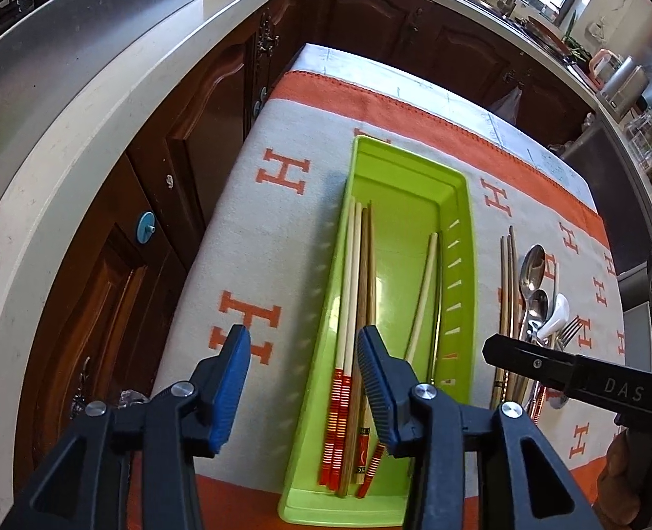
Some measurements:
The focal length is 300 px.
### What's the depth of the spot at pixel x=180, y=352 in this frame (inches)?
About 7.5 inches.

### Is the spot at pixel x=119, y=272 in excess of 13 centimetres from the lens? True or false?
true

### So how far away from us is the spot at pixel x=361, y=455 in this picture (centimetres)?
Close to 18.4 centimetres.

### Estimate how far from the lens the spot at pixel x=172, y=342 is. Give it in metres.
Close to 0.192 metres.

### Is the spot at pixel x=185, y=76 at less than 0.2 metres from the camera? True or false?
false

